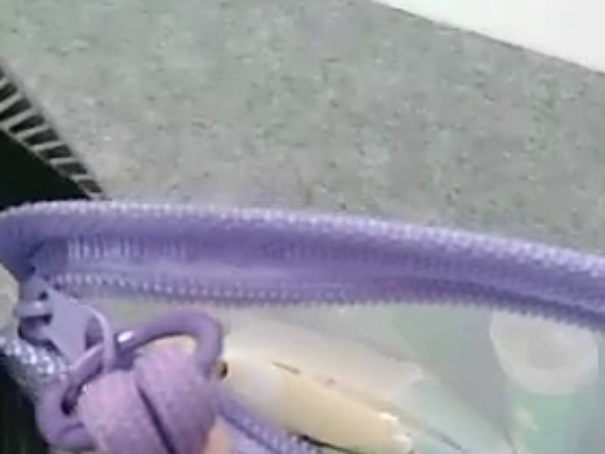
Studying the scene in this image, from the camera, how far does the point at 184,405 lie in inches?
4.39

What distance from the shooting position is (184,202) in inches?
16.74

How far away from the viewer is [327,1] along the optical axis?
56.6cm

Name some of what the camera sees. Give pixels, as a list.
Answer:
- pouch (390,251)
- zip cord (137,409)

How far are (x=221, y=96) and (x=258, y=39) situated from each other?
57 mm

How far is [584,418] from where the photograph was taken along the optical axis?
1.163 feet

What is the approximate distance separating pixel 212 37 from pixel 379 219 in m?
0.16

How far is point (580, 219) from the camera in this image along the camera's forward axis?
439 millimetres

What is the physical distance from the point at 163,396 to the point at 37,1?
0.47 m

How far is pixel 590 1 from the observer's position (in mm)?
518

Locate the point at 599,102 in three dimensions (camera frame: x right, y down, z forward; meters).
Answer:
(0.149, -0.062, 0.510)

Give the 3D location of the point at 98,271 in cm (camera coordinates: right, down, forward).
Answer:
(-3.0, 0.7, 14.4)

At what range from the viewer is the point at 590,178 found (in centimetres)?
46.2

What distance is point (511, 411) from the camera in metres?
0.34
